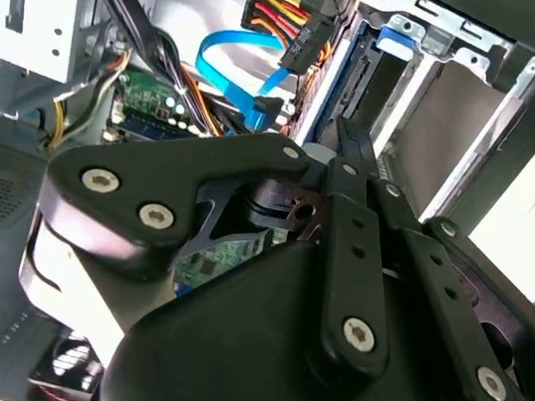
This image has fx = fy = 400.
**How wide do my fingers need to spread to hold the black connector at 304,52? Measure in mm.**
About 11 mm

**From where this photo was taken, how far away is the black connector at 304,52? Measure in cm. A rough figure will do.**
About 15 cm

